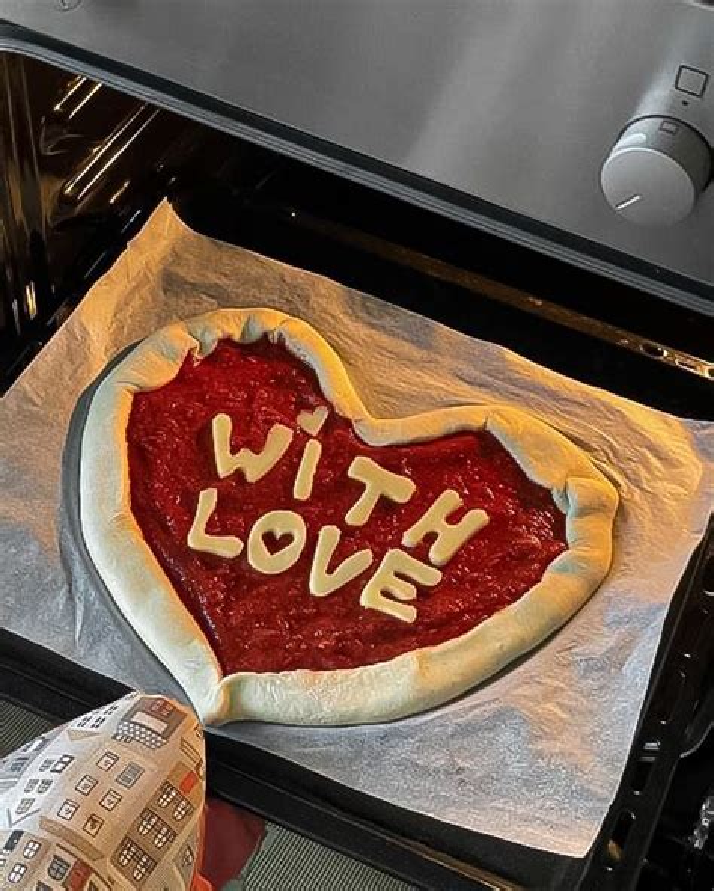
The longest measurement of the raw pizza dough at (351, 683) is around 28 cm.
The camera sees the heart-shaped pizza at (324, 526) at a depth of 124 cm.
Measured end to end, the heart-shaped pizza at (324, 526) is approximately 29 cm.
